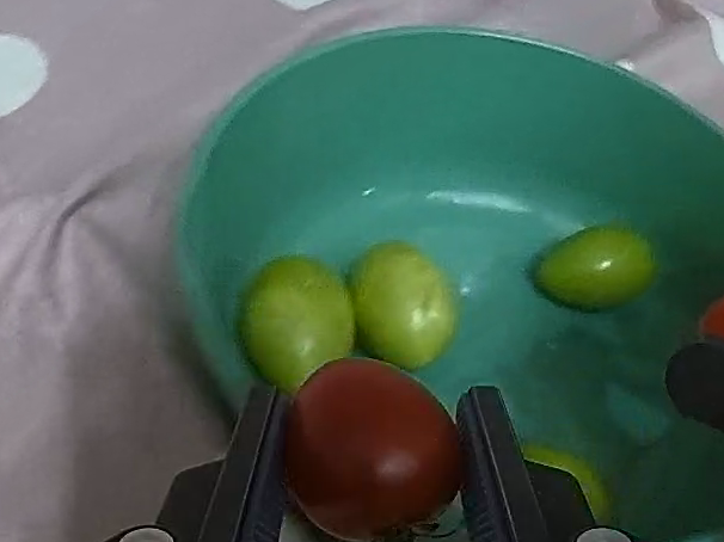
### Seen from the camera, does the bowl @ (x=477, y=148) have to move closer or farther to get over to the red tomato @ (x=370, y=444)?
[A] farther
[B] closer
[B] closer

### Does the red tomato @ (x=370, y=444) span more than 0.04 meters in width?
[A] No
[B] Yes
[A] No

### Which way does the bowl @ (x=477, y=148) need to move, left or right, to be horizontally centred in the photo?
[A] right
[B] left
[B] left

